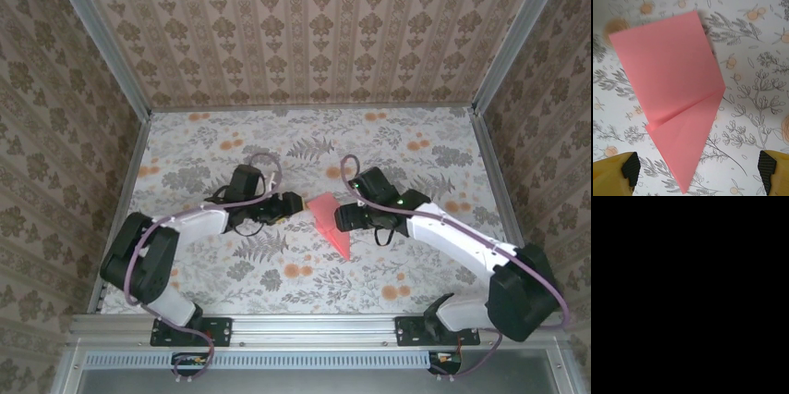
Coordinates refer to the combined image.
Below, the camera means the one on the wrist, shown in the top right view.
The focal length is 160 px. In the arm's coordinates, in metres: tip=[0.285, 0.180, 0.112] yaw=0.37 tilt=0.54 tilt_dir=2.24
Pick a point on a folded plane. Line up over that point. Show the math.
Folded plane: at (667, 90)
Going straight down, the gripper lands at: (712, 133)
Offset right in the picture ≈ -0.048 m
Offset up in the picture ≈ 0.051 m
Picture right, in the arm's axes = (cos(yaw), sin(yaw)) = (cos(0.37), sin(0.37)) = (0.932, 0.362)
Picture up, in the arm's axes = (-sin(yaw), cos(yaw)) = (-0.362, 0.932)
Move = offset right × picture right + offset up × picture up = -0.048 × (0.932, 0.362) + 0.051 × (-0.362, 0.932) = (-0.063, 0.030) m
Target = tip + move = (0.285, 0.180) + (-0.063, 0.030) = (0.222, 0.210) m
Distance to move = √((-0.063)² + 0.030²) = 0.070 m
Lined up before the move (within 0.02 m)? 0.070 ≥ 0.02, so no
